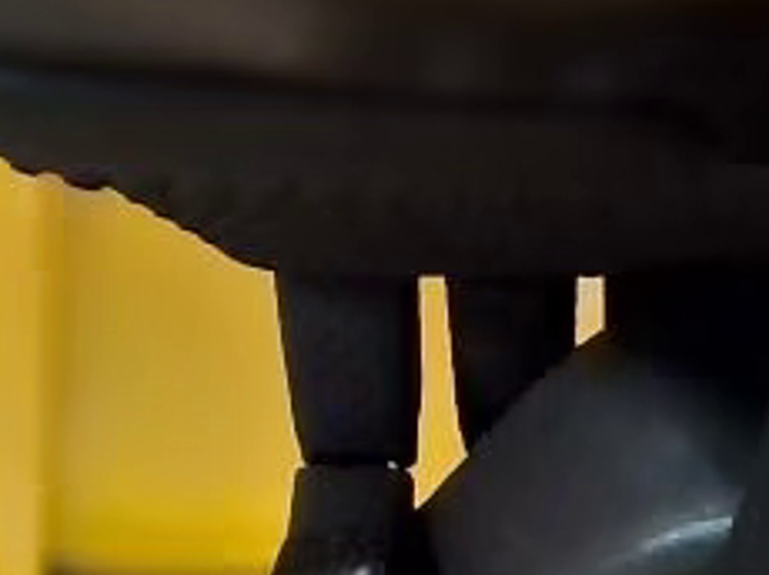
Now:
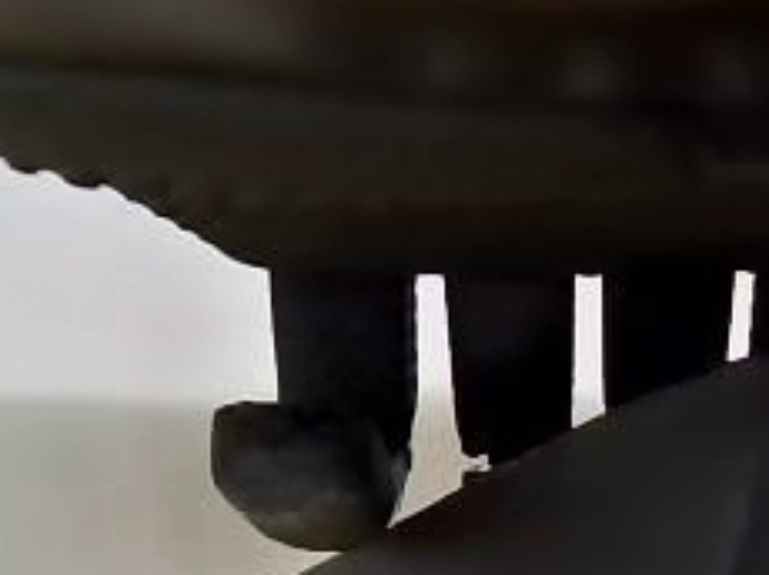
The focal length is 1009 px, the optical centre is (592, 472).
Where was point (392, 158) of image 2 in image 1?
on the gripper
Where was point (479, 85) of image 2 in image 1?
on the gripper
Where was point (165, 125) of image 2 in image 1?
on the gripper
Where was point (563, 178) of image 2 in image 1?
on the gripper
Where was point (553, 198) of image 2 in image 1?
on the gripper
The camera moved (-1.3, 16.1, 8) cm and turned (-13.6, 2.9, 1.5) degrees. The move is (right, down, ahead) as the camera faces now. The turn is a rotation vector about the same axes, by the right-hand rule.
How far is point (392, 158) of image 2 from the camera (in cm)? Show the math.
Same point in image 1: it moves with the camera, so can't triangulate
Depth: about 6.6 cm
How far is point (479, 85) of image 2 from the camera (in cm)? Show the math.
Same point in image 1: it moves with the camera, so can't triangulate
Depth: about 6.1 cm
